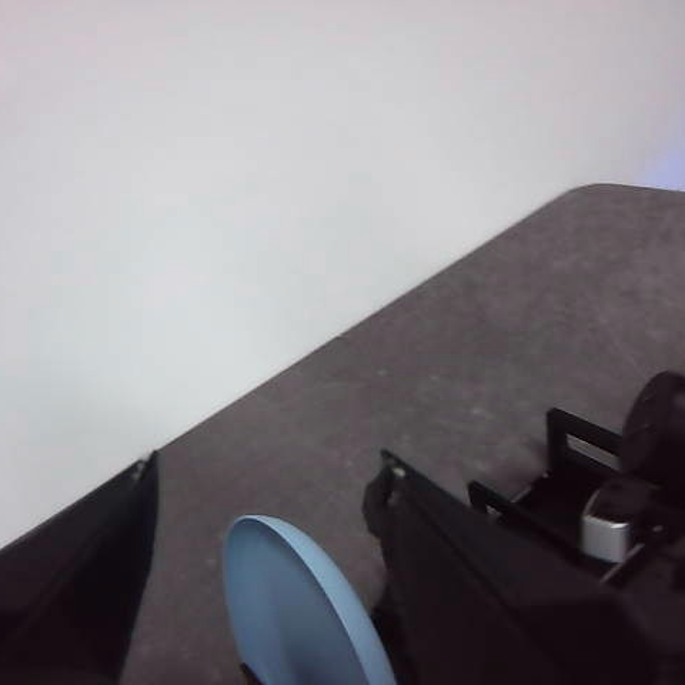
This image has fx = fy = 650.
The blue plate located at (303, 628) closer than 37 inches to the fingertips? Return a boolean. true
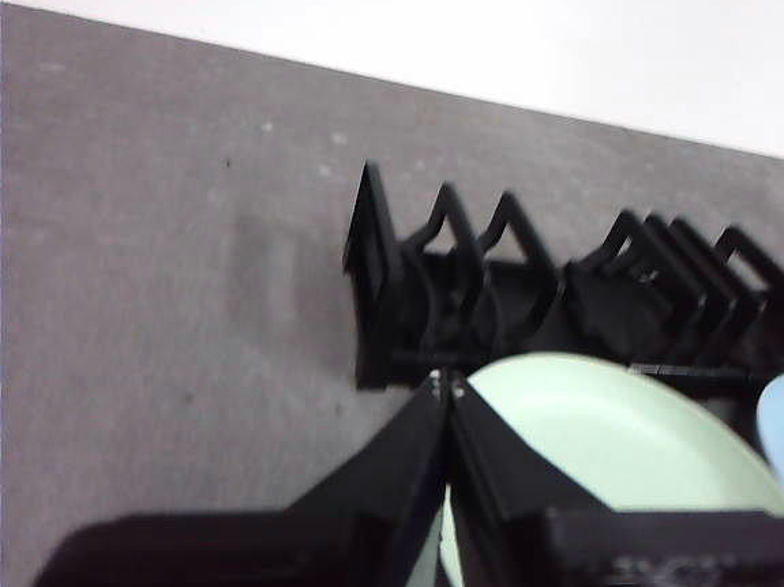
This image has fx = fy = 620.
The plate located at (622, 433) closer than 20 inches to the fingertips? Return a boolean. true
